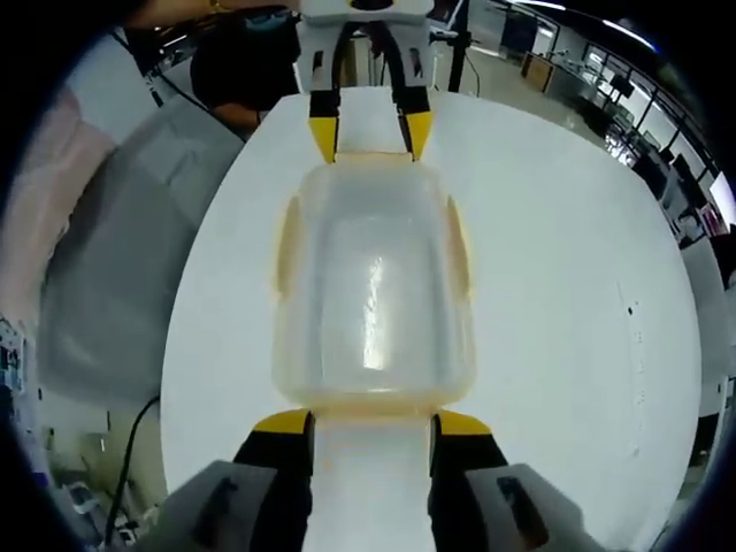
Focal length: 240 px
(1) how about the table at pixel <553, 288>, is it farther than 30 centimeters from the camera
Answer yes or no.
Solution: no
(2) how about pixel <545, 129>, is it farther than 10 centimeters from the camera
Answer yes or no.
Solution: yes
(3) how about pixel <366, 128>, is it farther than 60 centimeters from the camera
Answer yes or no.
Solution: no
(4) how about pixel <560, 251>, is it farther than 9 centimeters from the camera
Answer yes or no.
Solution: yes
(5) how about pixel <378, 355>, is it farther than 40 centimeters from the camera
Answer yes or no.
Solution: no
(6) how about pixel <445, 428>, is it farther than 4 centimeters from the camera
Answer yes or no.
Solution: yes
